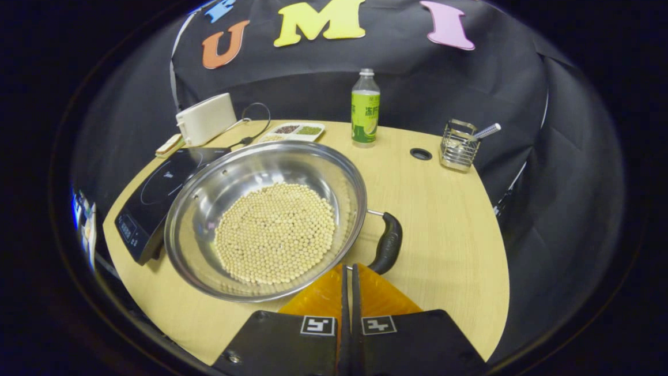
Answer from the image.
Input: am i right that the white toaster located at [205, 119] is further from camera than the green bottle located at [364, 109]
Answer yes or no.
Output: Yes.
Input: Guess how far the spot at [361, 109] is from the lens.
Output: 36.7 centimeters.
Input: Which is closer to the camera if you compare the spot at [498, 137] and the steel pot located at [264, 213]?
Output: The steel pot located at [264, 213].
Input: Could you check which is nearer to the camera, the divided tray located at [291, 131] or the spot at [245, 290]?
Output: The spot at [245, 290].
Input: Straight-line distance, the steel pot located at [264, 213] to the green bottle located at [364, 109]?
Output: 30.6 centimeters.
